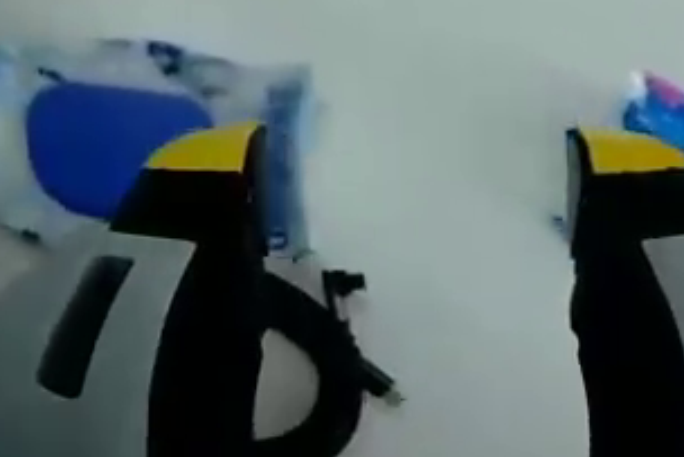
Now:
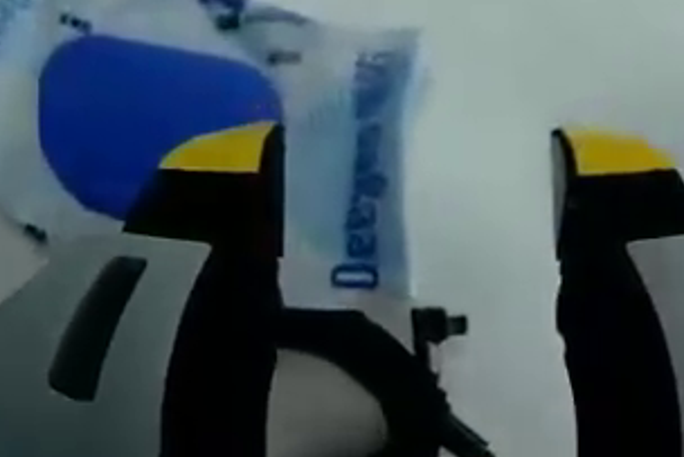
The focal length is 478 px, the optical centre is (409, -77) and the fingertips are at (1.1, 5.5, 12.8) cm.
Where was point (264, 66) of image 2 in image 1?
[201, 98]
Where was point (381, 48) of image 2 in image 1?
[283, 81]
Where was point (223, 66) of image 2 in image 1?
[170, 100]
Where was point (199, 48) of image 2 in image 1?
[150, 88]
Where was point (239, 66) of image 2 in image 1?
[183, 99]
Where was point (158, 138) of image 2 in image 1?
[128, 154]
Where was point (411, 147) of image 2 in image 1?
[308, 153]
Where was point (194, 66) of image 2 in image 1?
[147, 101]
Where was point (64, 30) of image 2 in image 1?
[41, 80]
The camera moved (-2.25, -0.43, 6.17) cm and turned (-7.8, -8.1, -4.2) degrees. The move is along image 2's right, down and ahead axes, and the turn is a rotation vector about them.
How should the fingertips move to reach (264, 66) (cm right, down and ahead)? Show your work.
In image 1: (201, 98)
Lens distortion: too large to triangulate
Depth by eye ≈ 17.3 cm
Right of the camera ≈ -5.6 cm
Down from the camera ≈ 5.5 cm
Offset = (right, down, depth) - fingertips = (-5.6, 5.5, 17.3) - (1.1, 5.5, 12.8) = (-6.7, 0.0, 4.5) cm
Between the fingers? no
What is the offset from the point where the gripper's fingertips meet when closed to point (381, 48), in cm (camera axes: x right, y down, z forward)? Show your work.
In image 1: (283, 81)
Lens distortion: too large to triangulate
Depth by eye ≈ 17.6 cm
Right of the camera = (x - centre x) × depth / focal length = (381 - 409) × 17.6 / 478 = -1.0 cm
Down from the camera = (y - centre y) × depth / focal length = (48 - (-77)) × 17.6 / 478 = 4.6 cm
Offset = (right, down, depth) - fingertips = (-1.0, 4.6, 17.6) - (1.1, 5.5, 12.8) = (-2.1, -0.9, 4.8) cm
Between the fingers? no
